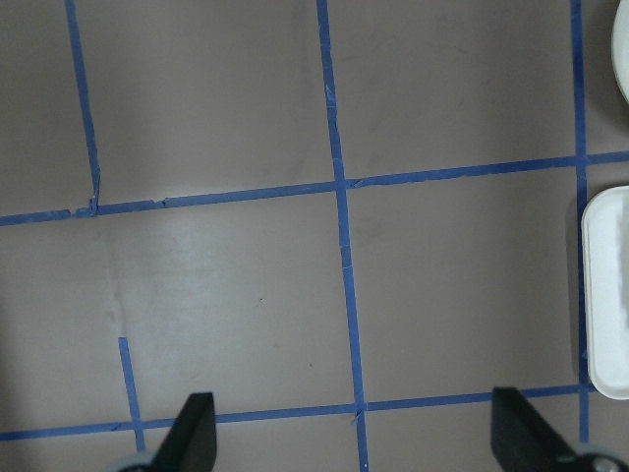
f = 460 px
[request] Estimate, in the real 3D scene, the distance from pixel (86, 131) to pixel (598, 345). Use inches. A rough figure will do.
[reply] The distance is about 22 inches.
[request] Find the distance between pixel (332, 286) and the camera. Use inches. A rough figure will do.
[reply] The camera is 19 inches from pixel (332, 286).
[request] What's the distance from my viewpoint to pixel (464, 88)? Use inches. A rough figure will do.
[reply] That's 17 inches.
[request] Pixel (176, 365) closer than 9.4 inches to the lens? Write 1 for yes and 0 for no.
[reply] 0
